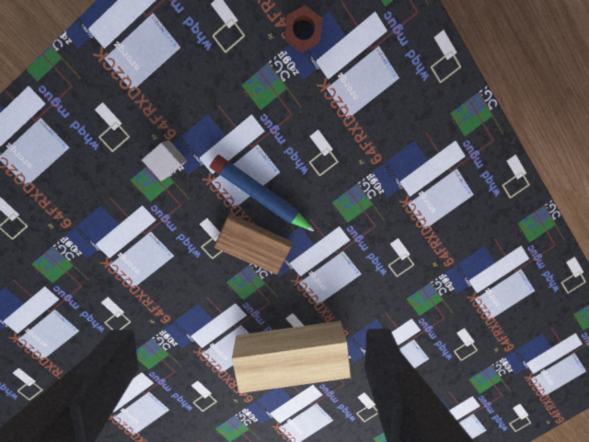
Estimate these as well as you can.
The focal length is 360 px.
Is the block located at x=164, y=159 rightward of where the gripper currently is? -> No
How much should the end effector move right or left, up or down, and forward or back to get to the block located at x=291, y=356? -> 15 mm to the right / 173 mm down / 233 mm forward
What two moves in the plane perpendicular to the gripper's axis would put the TCP in line with the nut? -> 33 mm to the right / 170 mm up
From the tips of the fingers, how far is it to the marker? -> 255 mm
Find how much the block located at x=164, y=159 is above or below the end effector axis, per the wrist camera. -> 44 mm up
